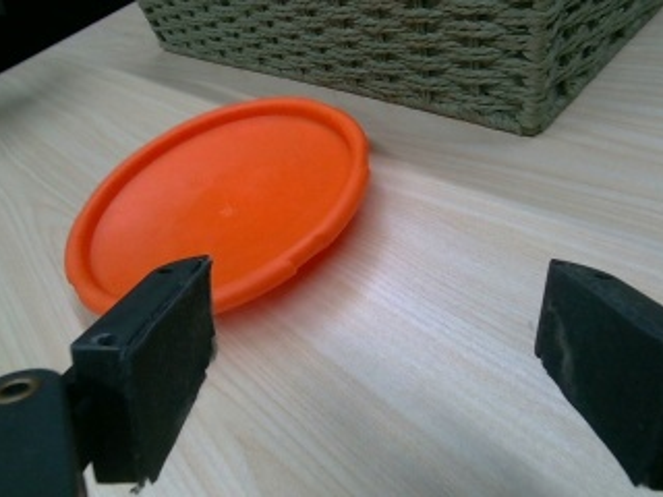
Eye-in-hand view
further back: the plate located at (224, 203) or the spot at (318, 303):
the plate located at (224, 203)
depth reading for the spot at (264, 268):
164 mm
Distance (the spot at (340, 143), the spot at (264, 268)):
83 mm
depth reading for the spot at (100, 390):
62 mm
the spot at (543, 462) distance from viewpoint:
120 mm
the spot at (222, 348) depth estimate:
175 mm
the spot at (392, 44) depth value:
231 mm
